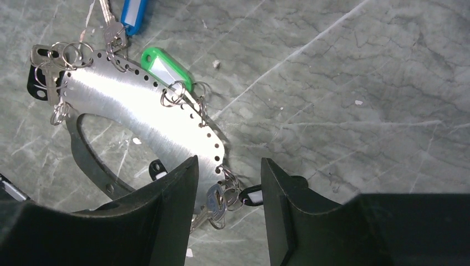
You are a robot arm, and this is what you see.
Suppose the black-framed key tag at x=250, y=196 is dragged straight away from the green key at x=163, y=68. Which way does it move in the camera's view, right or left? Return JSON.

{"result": "right"}

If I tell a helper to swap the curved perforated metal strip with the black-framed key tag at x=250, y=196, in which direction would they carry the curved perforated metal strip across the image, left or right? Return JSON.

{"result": "right"}

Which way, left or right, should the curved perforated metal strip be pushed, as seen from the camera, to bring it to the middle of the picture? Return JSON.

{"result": "right"}

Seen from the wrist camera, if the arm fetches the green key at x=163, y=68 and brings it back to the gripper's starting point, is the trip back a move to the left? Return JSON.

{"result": "no"}

